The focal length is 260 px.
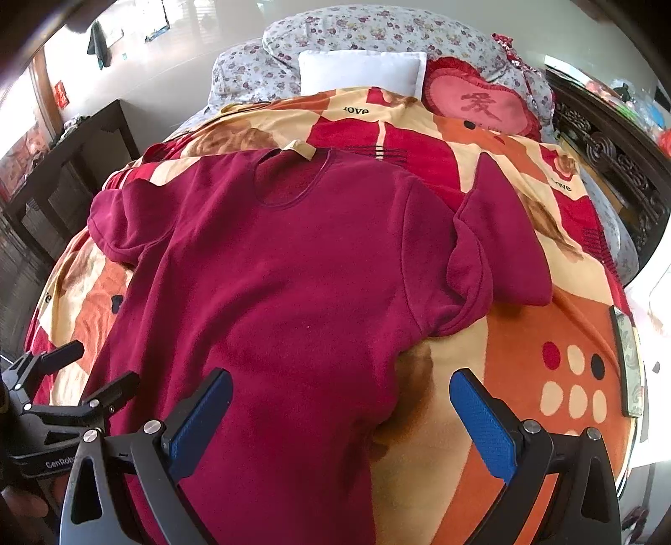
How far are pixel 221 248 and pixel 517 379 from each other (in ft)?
1.11

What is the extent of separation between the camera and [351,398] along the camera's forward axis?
7.27 inches

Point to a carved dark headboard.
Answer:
[608,168]

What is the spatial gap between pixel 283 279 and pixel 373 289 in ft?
0.28

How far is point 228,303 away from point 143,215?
0.707 feet

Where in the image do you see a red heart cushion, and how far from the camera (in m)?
[482, 105], 0.528 m

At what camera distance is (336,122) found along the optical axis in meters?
0.42

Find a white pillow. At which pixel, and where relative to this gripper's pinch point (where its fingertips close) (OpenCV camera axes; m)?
[361, 76], offset (0.070, -0.693, 0.426)

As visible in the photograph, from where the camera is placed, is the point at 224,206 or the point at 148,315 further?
the point at 224,206

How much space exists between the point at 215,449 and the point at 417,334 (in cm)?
18.3

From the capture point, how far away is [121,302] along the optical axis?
255 mm

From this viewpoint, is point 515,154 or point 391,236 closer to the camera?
point 391,236

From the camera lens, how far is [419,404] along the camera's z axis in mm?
191

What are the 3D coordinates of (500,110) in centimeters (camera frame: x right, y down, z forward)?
(49.6, -57.0, 51.2)

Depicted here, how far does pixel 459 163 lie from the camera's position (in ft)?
1.15

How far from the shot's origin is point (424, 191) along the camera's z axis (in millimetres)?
251

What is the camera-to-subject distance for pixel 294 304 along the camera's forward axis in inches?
9.10

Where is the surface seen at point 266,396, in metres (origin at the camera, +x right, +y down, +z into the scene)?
(-0.054, 0.075, 0.183)

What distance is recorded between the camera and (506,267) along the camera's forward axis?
20.1 centimetres

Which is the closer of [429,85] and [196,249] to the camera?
[196,249]
